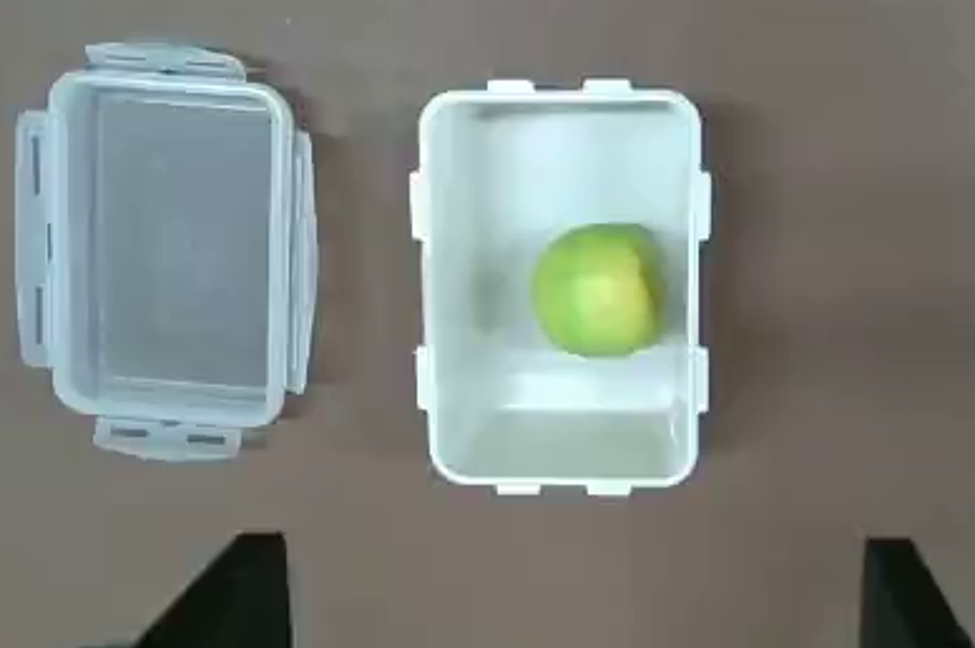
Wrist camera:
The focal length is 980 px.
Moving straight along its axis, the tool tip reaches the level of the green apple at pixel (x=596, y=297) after 404 mm.
